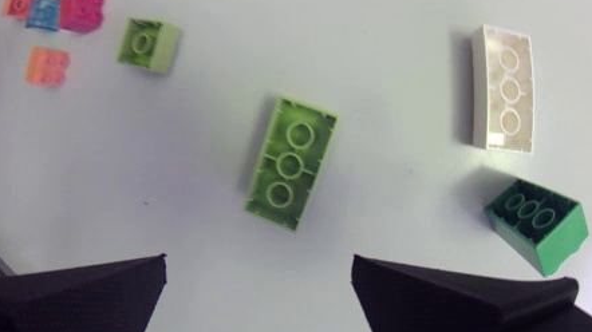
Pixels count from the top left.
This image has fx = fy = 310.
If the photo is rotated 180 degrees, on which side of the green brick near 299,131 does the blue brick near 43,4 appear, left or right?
Right.
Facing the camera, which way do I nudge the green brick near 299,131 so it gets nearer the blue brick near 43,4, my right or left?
Right.
